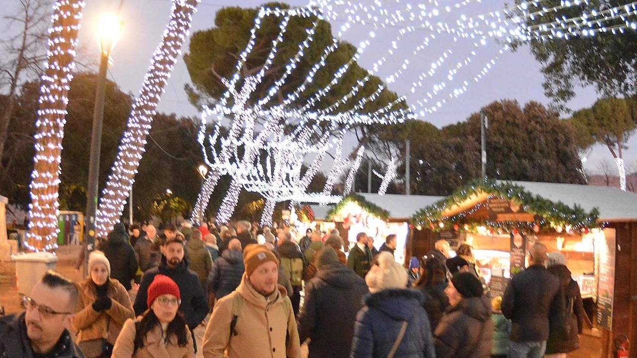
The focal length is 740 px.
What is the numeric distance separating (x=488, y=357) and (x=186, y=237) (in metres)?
9.68

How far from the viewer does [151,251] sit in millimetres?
10797

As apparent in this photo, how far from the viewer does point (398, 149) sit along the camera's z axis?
4316 centimetres

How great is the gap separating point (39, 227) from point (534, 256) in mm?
10819

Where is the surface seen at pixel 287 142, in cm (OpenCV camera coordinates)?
(-130, -156, 3158)

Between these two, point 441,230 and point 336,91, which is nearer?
point 441,230

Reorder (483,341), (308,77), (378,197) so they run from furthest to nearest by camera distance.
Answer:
1. (308,77)
2. (378,197)
3. (483,341)

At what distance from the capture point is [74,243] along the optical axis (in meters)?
34.1

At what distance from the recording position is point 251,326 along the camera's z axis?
4168 mm

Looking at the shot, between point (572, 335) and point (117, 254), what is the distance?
497 cm

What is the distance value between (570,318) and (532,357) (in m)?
0.54

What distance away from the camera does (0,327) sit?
253cm

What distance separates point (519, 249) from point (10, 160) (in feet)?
67.4

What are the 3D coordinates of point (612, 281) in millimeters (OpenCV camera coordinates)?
(3669, 1274, 9281)

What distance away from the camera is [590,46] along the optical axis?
620 inches

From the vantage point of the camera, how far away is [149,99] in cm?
1588

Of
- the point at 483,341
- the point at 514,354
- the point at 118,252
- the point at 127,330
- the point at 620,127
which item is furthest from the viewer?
the point at 620,127

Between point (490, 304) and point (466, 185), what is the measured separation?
7085 mm

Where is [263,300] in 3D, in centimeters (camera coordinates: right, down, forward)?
(-31, 68, 419)

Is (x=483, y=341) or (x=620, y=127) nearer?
(x=483, y=341)

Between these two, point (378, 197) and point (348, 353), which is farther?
point (378, 197)

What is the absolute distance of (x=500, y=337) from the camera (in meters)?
6.89

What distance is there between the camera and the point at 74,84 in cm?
3177
